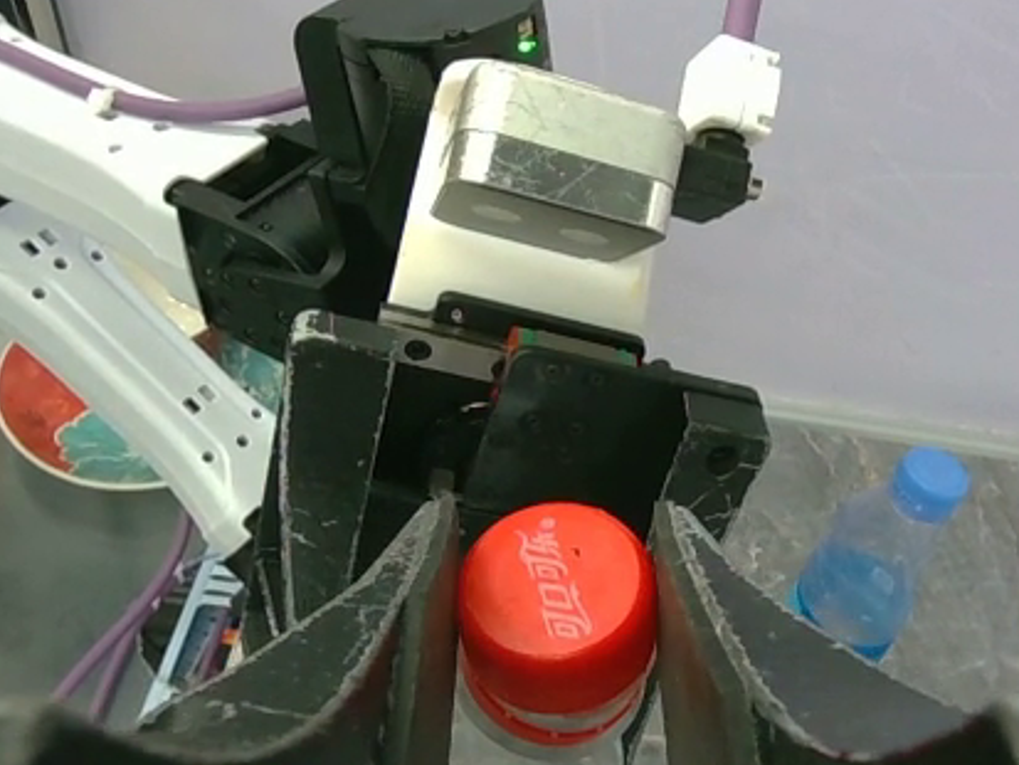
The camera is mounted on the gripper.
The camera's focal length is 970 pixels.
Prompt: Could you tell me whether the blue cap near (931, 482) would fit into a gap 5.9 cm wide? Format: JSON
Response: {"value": true}

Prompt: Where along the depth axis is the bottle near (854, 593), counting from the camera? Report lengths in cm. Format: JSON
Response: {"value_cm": 50.5}

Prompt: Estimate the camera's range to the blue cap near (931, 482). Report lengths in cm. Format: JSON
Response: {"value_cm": 45.1}

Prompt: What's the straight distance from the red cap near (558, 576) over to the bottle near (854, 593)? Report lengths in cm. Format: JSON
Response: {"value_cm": 40.7}

